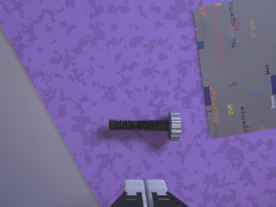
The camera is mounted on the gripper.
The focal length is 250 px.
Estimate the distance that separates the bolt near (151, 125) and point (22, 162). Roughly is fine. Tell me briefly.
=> My estimate is 9 cm.
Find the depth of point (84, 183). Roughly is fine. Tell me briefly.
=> Around 17 cm.
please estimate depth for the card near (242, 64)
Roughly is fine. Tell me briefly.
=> About 16 cm.
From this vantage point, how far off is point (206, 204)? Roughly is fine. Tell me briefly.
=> That's 18 cm.
